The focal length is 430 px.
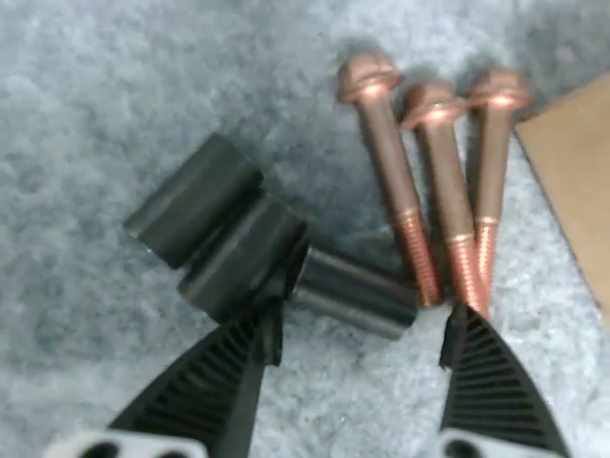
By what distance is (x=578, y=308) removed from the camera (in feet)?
0.463

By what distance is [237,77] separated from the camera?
0.413 ft

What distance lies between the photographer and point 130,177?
11.8cm

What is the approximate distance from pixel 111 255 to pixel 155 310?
1.9 centimetres

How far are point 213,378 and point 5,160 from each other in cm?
8.1

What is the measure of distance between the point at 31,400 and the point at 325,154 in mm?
102

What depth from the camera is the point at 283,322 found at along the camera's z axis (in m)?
0.119

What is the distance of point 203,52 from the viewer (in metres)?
0.125

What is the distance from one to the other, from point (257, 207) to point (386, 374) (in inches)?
2.46

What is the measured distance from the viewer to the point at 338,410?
4.87 inches

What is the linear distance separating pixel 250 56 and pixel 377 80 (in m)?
0.039

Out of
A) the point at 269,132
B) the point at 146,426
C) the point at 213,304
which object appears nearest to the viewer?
the point at 146,426

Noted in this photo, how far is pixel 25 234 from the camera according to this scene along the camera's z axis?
0.368ft

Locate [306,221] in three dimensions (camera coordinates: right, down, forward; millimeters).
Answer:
(-3, -2, 115)

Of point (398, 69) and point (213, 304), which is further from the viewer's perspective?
point (398, 69)

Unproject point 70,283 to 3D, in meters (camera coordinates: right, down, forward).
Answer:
(-0.065, 0.014, 0.113)

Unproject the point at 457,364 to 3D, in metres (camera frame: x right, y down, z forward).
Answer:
(0.032, 0.031, 0.098)

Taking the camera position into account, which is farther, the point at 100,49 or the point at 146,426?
the point at 100,49

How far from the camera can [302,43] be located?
131 millimetres

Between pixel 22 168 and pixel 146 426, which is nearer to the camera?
pixel 146 426

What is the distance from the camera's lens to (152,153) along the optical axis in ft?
0.393

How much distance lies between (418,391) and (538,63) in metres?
0.115

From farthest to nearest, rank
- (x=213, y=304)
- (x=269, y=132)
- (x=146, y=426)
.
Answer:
(x=269, y=132)
(x=213, y=304)
(x=146, y=426)
